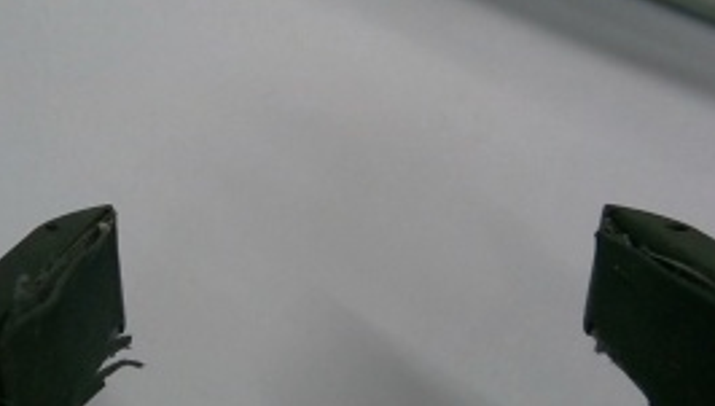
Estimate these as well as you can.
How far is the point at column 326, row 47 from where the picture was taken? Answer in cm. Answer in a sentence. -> From the viewpoint of this photo, the point at column 326, row 47 is 20.2 centimetres away.
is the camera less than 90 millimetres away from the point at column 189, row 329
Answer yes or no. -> no
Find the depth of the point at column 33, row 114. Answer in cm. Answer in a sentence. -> The distance from the camera to the point at column 33, row 114 is 17.7 centimetres.
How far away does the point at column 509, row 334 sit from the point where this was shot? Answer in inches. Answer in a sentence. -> The point at column 509, row 334 is at a depth of 5.7 inches.
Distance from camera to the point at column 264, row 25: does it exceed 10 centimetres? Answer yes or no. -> yes
